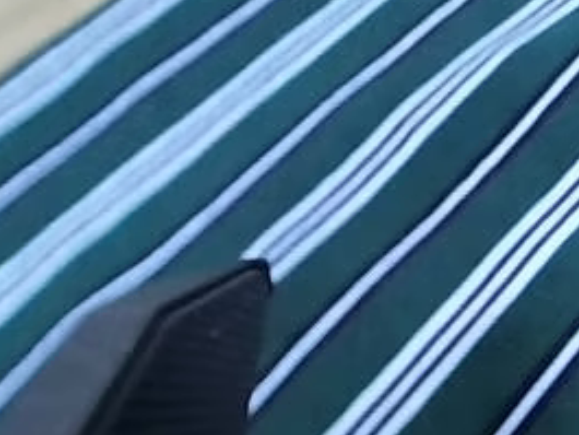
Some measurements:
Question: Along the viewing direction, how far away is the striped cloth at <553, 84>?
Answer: The striped cloth at <553, 84> sits about 140 millimetres away.

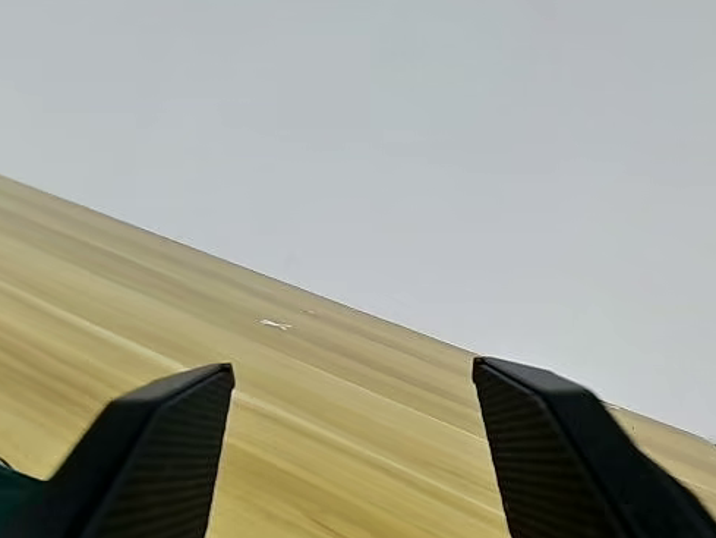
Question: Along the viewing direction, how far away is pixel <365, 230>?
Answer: Pixel <365, 230> sits about 610 millimetres away.

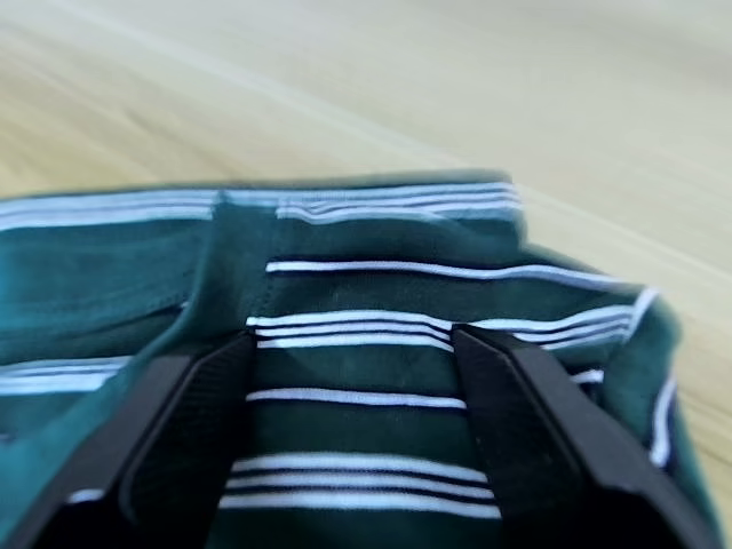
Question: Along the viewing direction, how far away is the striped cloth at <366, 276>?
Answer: The striped cloth at <366, 276> sits about 100 millimetres away.

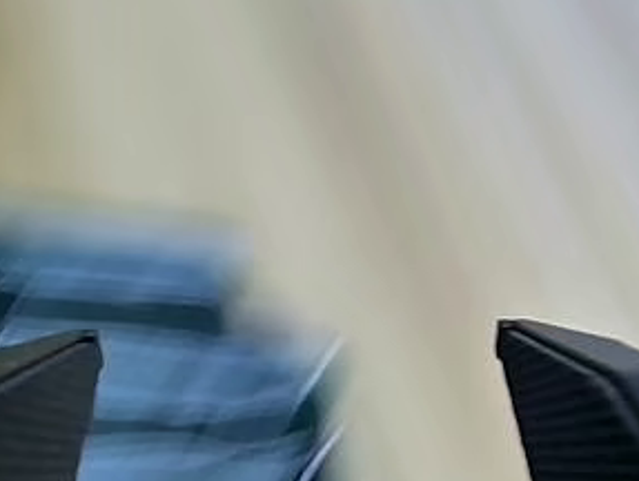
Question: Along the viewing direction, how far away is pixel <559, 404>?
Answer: Pixel <559, 404> sits about 79 millimetres away.

